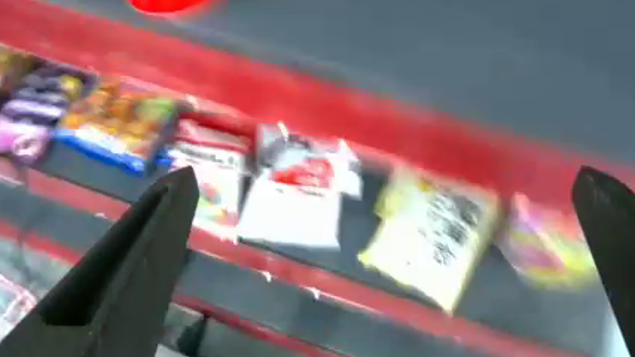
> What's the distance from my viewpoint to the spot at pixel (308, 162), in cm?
approximately 71.0 centimetres
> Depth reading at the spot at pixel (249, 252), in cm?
approximately 70.9 centimetres
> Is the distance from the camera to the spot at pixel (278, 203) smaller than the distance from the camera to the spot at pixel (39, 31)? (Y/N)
N
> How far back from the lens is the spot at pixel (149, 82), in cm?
approximately 33.7 centimetres
